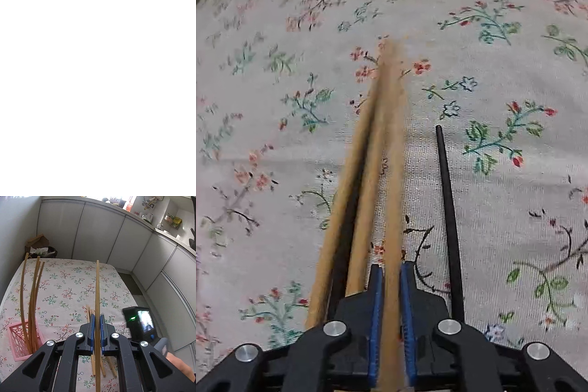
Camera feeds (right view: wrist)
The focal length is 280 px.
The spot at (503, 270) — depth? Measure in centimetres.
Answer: Looks like 11.3 centimetres.
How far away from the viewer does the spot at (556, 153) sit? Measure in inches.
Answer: Around 4.6 inches.
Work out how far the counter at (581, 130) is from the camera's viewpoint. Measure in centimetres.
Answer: Looks like 11.5 centimetres.
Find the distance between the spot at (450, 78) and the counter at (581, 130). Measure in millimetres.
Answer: Looks like 74 millimetres.
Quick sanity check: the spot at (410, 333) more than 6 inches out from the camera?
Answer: No.
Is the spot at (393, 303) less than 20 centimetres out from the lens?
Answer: Yes.
